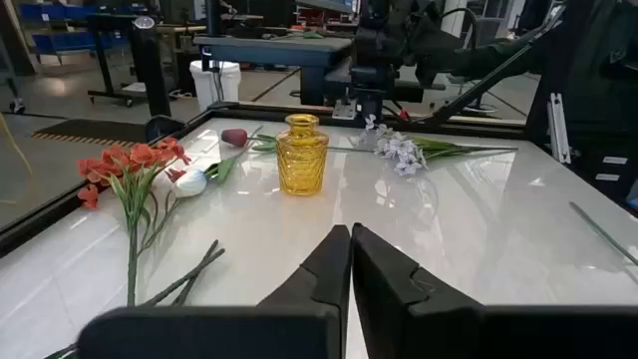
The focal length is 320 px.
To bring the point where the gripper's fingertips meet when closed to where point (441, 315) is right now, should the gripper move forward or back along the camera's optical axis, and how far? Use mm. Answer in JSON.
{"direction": "back", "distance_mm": 65}

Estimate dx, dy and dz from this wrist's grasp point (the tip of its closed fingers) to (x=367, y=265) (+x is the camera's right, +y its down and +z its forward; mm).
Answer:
(1, 2, -29)

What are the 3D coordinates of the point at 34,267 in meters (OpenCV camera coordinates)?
(-0.272, 0.080, 0.302)

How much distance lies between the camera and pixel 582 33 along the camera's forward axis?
1.956 ft

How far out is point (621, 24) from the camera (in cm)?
58.0

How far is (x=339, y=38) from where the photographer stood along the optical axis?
3.771 ft

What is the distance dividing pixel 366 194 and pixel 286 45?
0.686m

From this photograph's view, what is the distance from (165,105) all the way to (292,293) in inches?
106.52

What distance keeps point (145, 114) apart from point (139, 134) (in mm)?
644

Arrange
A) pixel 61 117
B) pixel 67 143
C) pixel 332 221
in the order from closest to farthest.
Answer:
pixel 332 221, pixel 67 143, pixel 61 117

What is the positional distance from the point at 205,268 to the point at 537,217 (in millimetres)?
414

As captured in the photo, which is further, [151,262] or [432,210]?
[432,210]

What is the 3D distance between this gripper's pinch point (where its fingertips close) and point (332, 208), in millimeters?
311

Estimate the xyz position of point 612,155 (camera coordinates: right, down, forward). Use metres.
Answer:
(0.623, -0.059, 0.685)

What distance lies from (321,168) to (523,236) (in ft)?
0.868

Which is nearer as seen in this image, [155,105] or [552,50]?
[552,50]

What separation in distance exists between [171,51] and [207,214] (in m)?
4.661

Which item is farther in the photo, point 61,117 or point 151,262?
point 61,117

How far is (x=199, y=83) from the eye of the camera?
303.9 centimetres

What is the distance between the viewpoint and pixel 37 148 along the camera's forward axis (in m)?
2.693

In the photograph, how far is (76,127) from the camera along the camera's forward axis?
315.1 centimetres

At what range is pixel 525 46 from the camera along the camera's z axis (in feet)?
2.071

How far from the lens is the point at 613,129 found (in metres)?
0.663

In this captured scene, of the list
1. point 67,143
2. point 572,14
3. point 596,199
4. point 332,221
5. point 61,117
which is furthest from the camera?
point 61,117

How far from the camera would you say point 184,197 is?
426mm

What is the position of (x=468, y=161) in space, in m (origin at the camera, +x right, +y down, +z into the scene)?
(0.264, -0.039, 0.581)

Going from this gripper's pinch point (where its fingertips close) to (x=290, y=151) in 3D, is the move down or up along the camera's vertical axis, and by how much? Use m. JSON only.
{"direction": "up", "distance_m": 0.061}
